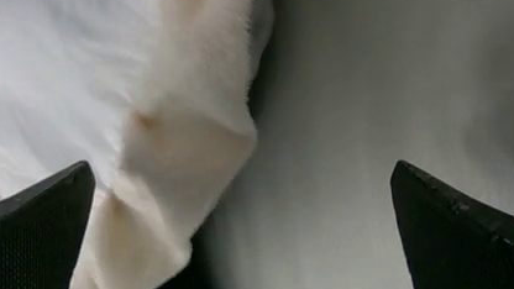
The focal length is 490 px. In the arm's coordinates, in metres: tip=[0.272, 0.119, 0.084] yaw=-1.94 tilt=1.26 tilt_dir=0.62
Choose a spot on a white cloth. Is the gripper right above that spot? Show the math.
White cloth: at (87, 38)
Where the gripper would land: (421, 139)
Gap right in the image ≈ -0.075 m
Gap up in the image ≈ 0.029 m
Image right, in the arm's axes = (cos(yaw), sin(yaw)) = (cos(-1.94), sin(-1.94)) = (-0.361, -0.933)
Image up, in the arm's axes = (-sin(yaw), cos(yaw)) = (0.933, -0.361)
Move = gap right * image right + gap up * image up = -0.075 * (-0.361, -0.933) + 0.029 * (0.933, -0.361) = (0.054, 0.060) m
Goal = tip + move = (0.272, 0.119) + (0.054, 0.060) = (0.326, 0.179) m
Length of the move = sqrt(0.054^2 + 0.060^2) = 0.081 m
Lined up (within 0.02 m)? 0.081 >= 0.02, so no
